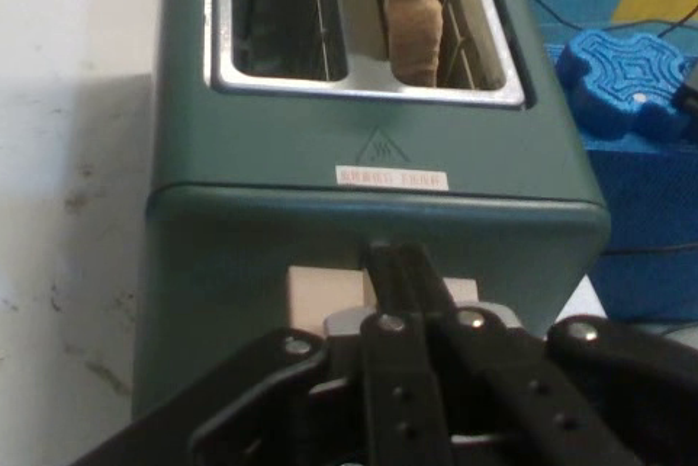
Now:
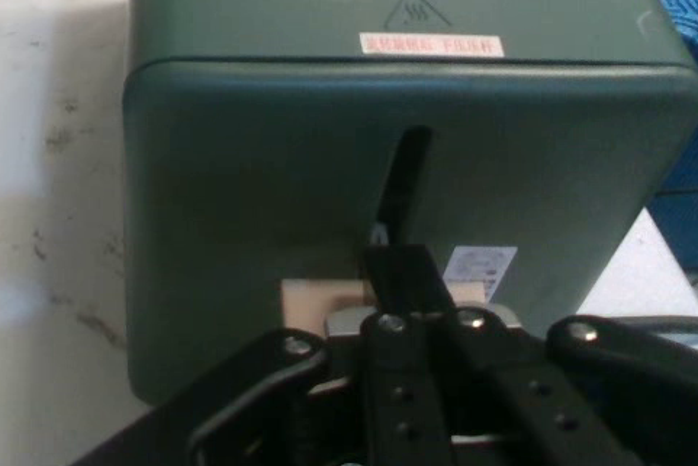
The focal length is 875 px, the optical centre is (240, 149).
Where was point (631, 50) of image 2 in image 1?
[551, 187]
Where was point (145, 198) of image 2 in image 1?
[158, 285]
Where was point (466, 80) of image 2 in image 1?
[418, 208]
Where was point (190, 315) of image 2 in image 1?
[189, 376]
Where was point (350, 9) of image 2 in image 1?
[329, 144]
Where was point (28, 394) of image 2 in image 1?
[43, 432]
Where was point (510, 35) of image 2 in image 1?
[454, 171]
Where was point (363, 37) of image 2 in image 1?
[338, 169]
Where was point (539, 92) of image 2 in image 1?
[475, 219]
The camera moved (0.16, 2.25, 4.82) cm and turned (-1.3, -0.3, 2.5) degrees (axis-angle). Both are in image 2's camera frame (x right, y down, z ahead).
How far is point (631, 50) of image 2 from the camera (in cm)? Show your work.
Match in image 1: (551, 187)
Lens distortion: small
Corrected for the turn = (551, 187) rotated by (1.3, 0.3, -2.5) degrees = (557, 153)
Shift in y = 153 - 50 = 103 px
Pixels from centre = 153 - 149 = 4 px
Depth = (focal length * move down - pixels from centre * move ahead) / shift = (875 * 2.25 - 4 * 4.82) / 103 = (1968.75 - 19.28) / 103 = 1949.47 / 103 = 18.9 cm
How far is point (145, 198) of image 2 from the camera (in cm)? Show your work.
Match in image 1: (158, 285)
Lens distortion: small
Corrected for the turn = (158, 285) rotated by (1.3, 0.3, -2.5) degrees = (168, 268)
Shift in y = 268 - 198 = 70 px
Pixels from centre = 268 - 149 = 119 px
Depth = (focal length * move down - pixels from centre * move ahead) / shift = (875 * 2.25 - 119 * 4.82) / 70 = (1968.75 - 573.58) / 70 = 1395.17 / 70 = 19.9 cm
